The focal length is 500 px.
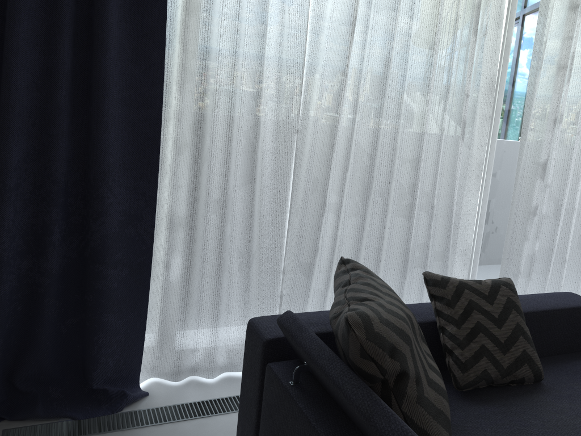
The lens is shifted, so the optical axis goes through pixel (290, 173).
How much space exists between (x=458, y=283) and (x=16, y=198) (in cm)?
159

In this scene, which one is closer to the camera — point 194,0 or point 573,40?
point 194,0

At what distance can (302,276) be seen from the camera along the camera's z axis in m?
2.33

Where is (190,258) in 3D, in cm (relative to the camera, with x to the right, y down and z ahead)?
(-41, 35, 208)

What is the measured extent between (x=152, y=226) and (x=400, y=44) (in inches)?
55.1

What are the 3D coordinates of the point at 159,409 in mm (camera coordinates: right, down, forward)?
(-512, 924, 1961)

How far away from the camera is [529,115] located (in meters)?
2.68

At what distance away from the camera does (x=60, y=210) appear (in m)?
1.80

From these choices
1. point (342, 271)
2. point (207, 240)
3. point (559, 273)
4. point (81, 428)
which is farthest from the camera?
point (559, 273)

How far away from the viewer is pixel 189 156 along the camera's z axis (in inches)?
79.4

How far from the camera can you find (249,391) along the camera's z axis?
1655 millimetres

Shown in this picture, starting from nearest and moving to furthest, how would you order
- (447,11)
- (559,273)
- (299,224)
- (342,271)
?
(342,271) < (299,224) < (447,11) < (559,273)

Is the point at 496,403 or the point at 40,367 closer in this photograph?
the point at 496,403

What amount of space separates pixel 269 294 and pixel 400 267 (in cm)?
70

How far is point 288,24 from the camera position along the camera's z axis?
214 cm

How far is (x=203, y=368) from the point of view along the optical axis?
7.22ft

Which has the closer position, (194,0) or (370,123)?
(194,0)

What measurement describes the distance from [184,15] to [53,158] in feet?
2.43

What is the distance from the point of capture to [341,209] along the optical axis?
92.2 inches

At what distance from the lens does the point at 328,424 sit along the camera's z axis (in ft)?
4.11

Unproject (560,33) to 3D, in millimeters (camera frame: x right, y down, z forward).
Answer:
(1441, -746, 2671)

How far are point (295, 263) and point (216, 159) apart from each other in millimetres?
620

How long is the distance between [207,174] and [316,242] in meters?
0.59
